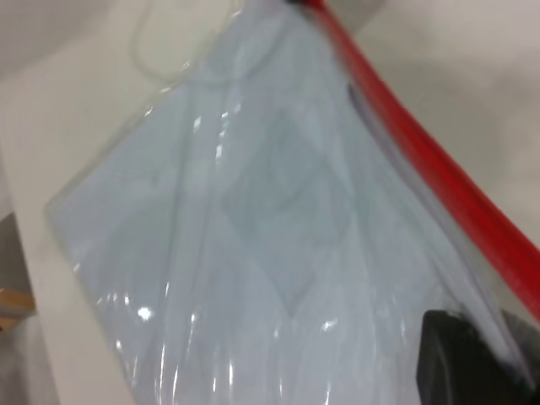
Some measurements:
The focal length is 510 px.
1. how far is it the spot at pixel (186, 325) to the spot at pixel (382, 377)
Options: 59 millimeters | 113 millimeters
113 millimeters
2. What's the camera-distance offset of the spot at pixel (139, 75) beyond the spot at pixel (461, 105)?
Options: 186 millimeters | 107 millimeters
107 millimeters
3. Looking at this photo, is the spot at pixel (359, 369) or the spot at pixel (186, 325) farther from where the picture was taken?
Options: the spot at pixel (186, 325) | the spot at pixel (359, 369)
the spot at pixel (186, 325)
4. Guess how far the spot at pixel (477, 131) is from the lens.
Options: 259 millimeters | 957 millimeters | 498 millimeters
259 millimeters
